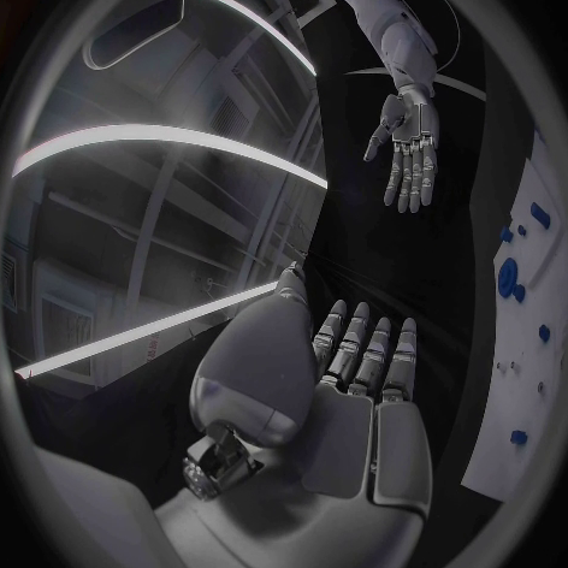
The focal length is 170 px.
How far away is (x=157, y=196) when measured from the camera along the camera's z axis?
1.26 meters

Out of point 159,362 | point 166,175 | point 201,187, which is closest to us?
point 159,362

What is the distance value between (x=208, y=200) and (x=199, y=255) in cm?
58.2

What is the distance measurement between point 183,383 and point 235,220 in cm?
194.5

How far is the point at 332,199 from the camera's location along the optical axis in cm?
139.2

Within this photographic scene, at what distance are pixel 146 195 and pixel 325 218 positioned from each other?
173.7cm

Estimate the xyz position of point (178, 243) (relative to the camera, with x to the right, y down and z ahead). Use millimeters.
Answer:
(-1255, -383, 1719)

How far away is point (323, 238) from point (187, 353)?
1.25m

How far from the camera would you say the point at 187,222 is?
170.3 cm

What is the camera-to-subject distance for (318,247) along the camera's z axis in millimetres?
1451

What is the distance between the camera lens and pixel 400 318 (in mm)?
846

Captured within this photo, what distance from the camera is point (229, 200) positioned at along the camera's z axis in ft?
6.68

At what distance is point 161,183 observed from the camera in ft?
4.09

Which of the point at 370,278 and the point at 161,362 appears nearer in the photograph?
the point at 161,362

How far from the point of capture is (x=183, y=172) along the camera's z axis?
1.45 metres

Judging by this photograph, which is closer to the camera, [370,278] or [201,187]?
[370,278]

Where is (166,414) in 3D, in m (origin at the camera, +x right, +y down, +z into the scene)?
(-0.432, 0.381, 0.443)

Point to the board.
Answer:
(526, 391)
